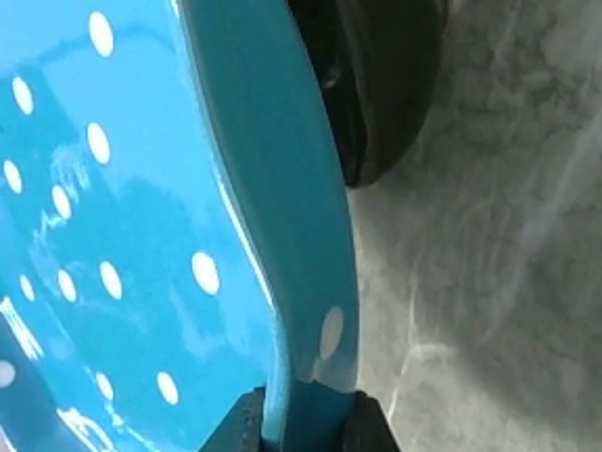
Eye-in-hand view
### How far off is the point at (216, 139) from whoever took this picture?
Depth: 10.4 centimetres.

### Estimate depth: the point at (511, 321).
The camera is 19.1 centimetres from the point at (511, 321).

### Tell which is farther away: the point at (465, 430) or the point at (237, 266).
My answer is the point at (465, 430).

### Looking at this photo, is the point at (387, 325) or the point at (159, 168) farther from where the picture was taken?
Probably the point at (387, 325).

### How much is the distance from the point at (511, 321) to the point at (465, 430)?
Around 4.6 centimetres.

